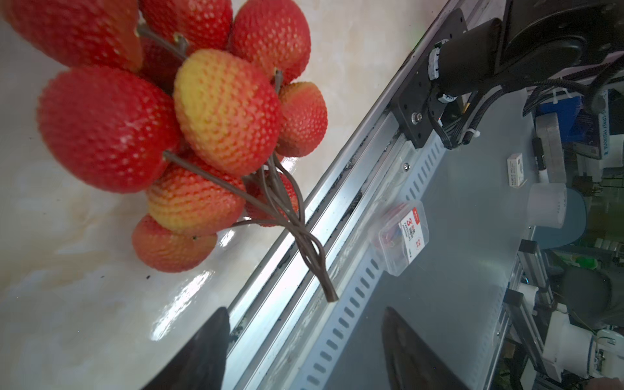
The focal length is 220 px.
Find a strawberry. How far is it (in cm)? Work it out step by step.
Pixel: (109, 127)
Edge pixels: (75, 175), (138, 76)
Size in the image = sqrt((138 - 75)^2 + (175 - 76)^2) = 117 px
Actual size ≈ 3.5 cm
Depth = focal length * actual size / size in the image = 220 * 3.5 / 117 = 6.6 cm
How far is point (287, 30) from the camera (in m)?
0.09
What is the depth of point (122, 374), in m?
0.13
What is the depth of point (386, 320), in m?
0.09
